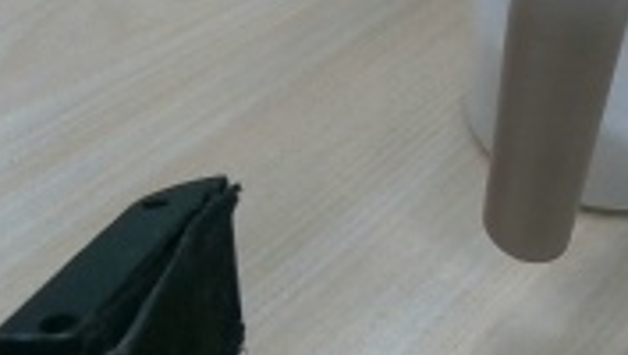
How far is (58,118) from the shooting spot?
221 millimetres

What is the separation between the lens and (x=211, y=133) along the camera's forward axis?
21.2 centimetres

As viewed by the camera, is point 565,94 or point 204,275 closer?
point 204,275

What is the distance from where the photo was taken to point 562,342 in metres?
0.159

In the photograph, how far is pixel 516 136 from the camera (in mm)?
127

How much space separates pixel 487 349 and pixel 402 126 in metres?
0.070

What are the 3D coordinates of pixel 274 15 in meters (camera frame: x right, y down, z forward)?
(-0.011, -0.050, 0.242)

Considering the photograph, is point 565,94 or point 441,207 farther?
point 441,207

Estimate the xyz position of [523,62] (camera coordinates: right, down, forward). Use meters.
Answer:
(0.033, -0.018, 0.117)

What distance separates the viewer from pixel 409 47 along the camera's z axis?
0.227 meters

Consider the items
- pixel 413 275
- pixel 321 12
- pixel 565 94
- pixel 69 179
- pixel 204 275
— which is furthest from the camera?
pixel 321 12

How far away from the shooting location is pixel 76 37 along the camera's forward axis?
24.4cm

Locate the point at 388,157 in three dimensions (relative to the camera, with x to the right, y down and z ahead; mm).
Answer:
(20, -5, 200)

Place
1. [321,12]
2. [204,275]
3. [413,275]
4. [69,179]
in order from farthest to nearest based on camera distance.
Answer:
[321,12], [69,179], [413,275], [204,275]

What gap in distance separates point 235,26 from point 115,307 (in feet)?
0.575

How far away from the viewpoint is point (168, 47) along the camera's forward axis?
23.7 centimetres

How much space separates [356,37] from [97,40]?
7.6cm

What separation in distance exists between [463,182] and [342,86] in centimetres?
4.8

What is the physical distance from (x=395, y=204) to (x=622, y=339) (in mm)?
63

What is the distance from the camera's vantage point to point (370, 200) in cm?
19.1

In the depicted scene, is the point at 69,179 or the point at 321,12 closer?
the point at 69,179

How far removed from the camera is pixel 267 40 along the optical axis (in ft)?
0.771

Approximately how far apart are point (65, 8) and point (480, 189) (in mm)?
143
